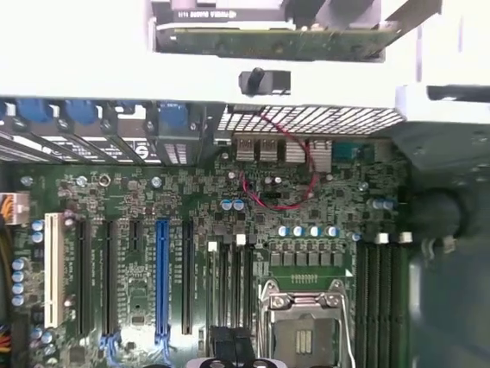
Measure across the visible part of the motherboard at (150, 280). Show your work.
True span ≈ 28.5 cm
Endpoints: (13, 290), (369, 266)
Span in the image = √((369 − 13)² + (290 − 266)²) = 357 px
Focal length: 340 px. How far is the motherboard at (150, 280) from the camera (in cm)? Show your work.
Depth = focal length × true span ÷ span in the image = 340 × 28.5 ÷ 357 = 27.1 cm
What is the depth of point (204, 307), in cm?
27.5
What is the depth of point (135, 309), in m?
0.27
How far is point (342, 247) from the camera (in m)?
0.28
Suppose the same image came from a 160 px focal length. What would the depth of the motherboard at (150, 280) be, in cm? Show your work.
Depth = focal length × true span ÷ span in the image = 160 × 28.5 ÷ 357 = 12.8 cm
